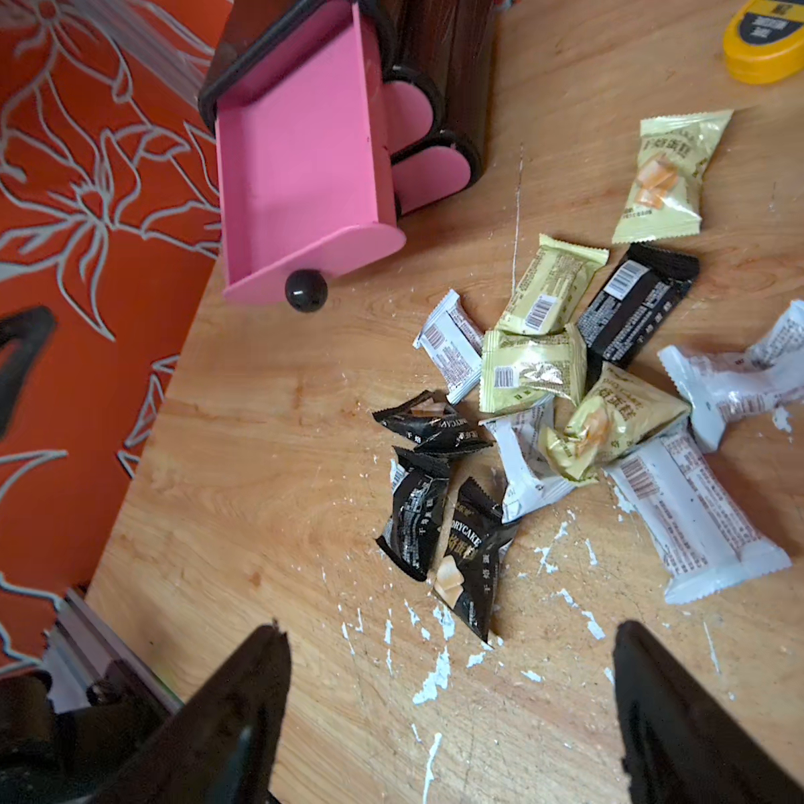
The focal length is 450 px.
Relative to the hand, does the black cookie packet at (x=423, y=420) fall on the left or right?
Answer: Left.
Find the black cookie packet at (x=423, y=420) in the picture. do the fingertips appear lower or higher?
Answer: Lower.
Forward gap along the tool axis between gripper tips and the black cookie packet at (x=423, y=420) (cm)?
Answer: 21.4 centimeters.
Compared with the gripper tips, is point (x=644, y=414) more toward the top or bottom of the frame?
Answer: Top.
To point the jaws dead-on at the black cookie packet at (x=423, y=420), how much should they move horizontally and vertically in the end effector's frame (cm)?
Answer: Left 2.0 centimeters, down 7.1 centimeters.
